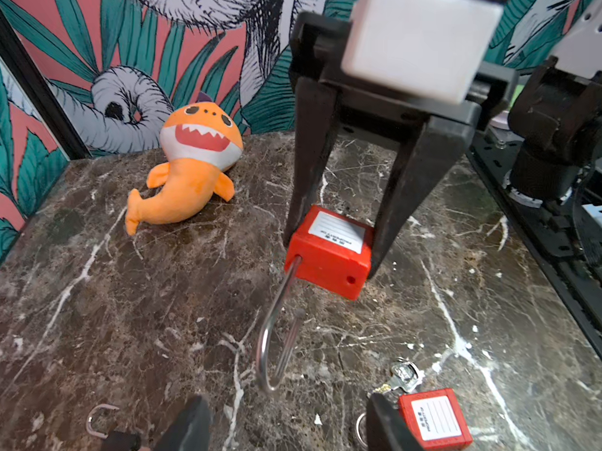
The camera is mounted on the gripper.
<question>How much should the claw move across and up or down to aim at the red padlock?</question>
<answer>0.021 m to the right, then 0.010 m up</answer>
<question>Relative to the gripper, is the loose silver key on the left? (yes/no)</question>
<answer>No</answer>
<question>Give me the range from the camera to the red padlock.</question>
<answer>0.150 m</answer>
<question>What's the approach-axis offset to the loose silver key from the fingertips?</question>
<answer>0.148 m</answer>
